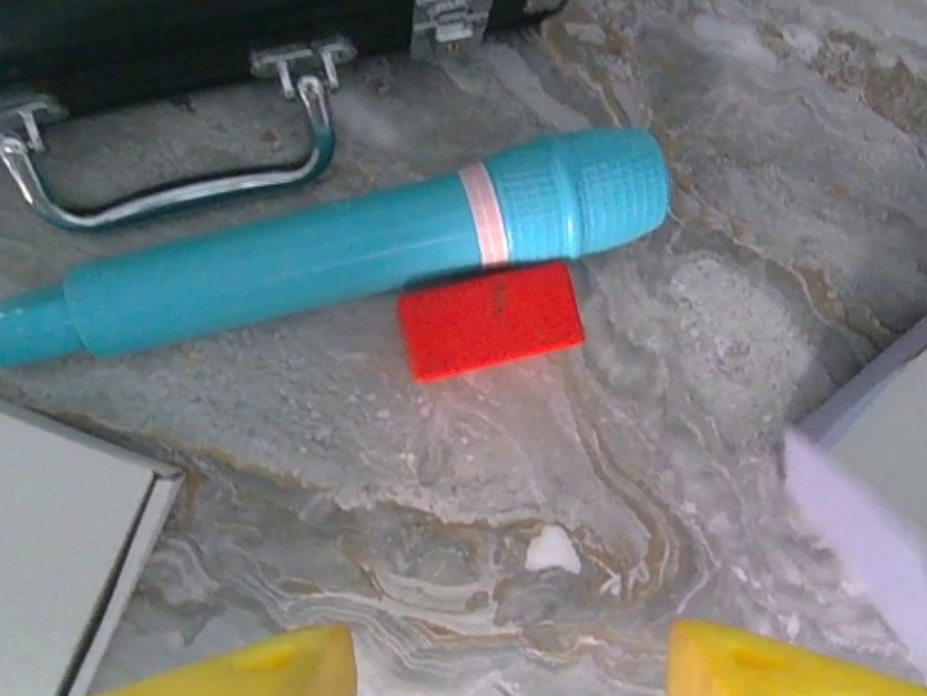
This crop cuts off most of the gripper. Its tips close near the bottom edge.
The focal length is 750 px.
Prompt: State whether the black case seen at column 168, row 4 appears left or right of the gripper. Reply in plain English.
Response: I'd say left.

Prompt: Left or right of the claw is the teal marker seen at column 339, row 250? Reply in plain English.
Response: Left.

Prompt: How far forward of the tool tip is the teal marker seen at column 339, row 250, along the tool axis? Use m. No need to be exact. Reply in plain English.
Response: That'd be 0.17 m.

Prompt: wrist view, how much up or down to line the jaws with the black case seen at column 168, row 4? Use m. No need to be exact. Reply in plain English.
Response: Offset is 0.08 m up.

Prompt: Is the red block seen at column 489, row 320 within a radius of 0.4 m around the gripper fingertips? (yes/no)
Response: yes

Prompt: Give the along-axis distance from the fingertip plane to the black case seen at column 168, row 4. Use m. No need to be exact. Reply in plain English.
Response: Roughly 0.17 m.

